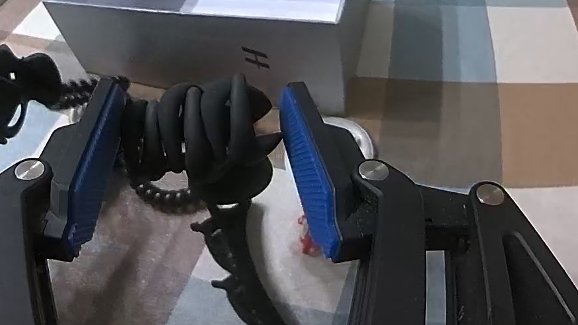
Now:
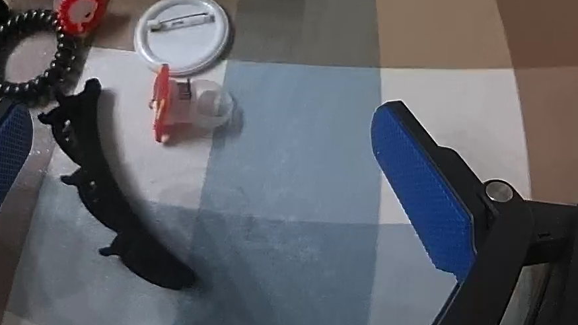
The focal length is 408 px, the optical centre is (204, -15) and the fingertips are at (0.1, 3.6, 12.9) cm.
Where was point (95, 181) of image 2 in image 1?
[244, 287]
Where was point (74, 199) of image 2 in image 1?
[219, 303]
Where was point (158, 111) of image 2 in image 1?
[307, 226]
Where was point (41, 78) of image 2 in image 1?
[193, 187]
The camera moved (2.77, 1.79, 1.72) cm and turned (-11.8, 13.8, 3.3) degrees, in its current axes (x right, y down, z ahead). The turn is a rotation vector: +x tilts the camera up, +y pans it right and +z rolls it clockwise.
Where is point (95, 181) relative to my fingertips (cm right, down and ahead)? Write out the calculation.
Same point in image 1: (244, 287)
Lens distortion: too large to triangulate
Estimated depth ≈ 13.0 cm
Right of the camera ≈ -3.9 cm
Down from the camera ≈ 7.0 cm
From the fingertips = (right, down, depth) − fingertips = (-3.9, 7.0, 13.0) − (0.1, 3.6, 12.9) = (-4.0, 3.4, 0.1) cm
Between the fingers? no
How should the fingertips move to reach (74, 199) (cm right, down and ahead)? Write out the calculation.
Same point in image 1: (219, 303)
Lens distortion: too large to triangulate
Estimated depth ≈ 13.5 cm
Right of the camera ≈ -5.0 cm
Down from the camera ≈ 8.2 cm
From the fingertips = (right, down, depth) − fingertips = (-5.0, 8.2, 13.5) − (0.1, 3.6, 12.9) = (-5.1, 4.6, 0.6) cm
Between the fingers? no
